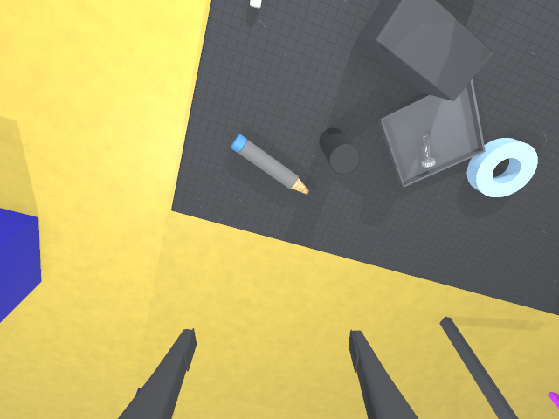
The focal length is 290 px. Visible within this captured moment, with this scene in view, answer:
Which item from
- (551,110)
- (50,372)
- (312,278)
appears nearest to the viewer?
(551,110)

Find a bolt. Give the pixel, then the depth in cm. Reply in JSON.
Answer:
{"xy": [427, 155], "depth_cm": 34.2}

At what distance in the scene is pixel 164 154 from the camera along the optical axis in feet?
3.815

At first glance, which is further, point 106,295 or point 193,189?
point 106,295

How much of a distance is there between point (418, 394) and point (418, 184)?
7.141ft

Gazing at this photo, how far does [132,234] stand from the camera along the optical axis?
1334 mm

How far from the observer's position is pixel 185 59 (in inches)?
39.76

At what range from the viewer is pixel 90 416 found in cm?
200.9

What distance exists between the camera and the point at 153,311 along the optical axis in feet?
5.118

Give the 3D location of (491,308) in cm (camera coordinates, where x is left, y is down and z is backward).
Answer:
(-115.6, 54.1, -160.8)

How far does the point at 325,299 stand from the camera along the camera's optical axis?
155.0 cm

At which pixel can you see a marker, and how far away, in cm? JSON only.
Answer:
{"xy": [268, 164], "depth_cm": 33.6}

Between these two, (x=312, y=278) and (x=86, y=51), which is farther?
(x=312, y=278)

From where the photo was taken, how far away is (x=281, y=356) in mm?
1758

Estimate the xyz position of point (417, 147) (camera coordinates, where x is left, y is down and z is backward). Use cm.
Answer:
(-16.3, -7.3, -34.6)

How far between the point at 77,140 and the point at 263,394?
1.815 meters

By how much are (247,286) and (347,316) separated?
0.578 m

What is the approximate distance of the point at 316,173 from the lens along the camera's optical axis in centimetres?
36.2

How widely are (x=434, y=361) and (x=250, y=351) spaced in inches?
44.65

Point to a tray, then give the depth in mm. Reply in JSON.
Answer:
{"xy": [442, 129], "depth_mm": 337}
